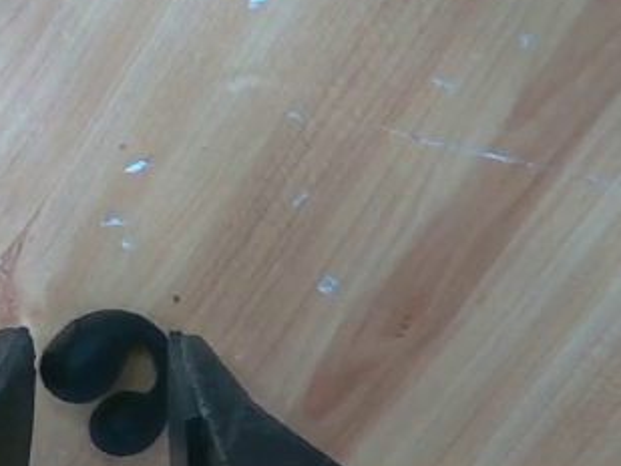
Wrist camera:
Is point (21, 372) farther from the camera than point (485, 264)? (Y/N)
N
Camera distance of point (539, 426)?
16.9 cm
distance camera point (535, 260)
16.3 cm
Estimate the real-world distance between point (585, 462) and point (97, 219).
10.1 cm
